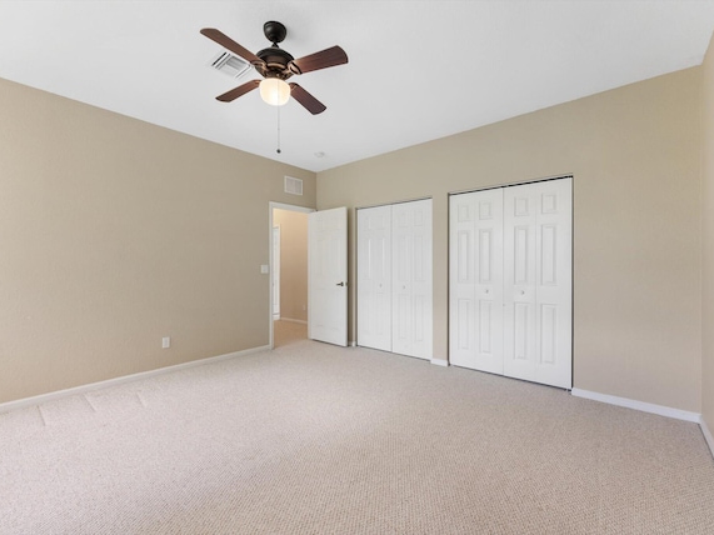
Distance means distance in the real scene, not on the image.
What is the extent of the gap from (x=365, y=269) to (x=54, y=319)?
3546 mm

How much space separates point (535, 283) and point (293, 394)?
2677 mm

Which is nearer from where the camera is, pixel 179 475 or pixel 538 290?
pixel 179 475

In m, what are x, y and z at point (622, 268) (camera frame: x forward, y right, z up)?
(2.97, 2.30, -0.01)

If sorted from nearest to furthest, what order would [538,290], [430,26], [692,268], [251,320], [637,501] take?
[637,501] → [430,26] → [692,268] → [538,290] → [251,320]

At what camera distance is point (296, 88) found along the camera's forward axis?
7.65ft

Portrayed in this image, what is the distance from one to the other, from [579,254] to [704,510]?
201 centimetres

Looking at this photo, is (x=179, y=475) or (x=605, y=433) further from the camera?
(x=605, y=433)

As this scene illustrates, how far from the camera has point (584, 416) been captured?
2730 millimetres

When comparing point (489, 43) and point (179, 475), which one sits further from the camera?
point (489, 43)

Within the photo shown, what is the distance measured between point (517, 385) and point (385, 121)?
311 cm

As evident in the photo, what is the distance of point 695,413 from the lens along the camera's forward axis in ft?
8.75

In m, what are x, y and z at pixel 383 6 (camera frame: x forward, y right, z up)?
(2.01, 0.15, 1.60)

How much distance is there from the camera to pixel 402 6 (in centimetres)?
202

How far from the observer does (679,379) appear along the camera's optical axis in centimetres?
274

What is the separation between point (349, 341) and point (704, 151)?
416cm

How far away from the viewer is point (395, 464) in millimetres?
2015

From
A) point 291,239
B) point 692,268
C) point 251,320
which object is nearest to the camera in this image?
point 692,268

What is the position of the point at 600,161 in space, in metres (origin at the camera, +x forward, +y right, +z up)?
(3.07, 2.20, 0.96)

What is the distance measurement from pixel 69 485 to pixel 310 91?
3.30 m

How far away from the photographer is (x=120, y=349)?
328 cm

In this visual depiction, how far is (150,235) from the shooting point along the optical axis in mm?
3509

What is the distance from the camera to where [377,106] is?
3280 mm
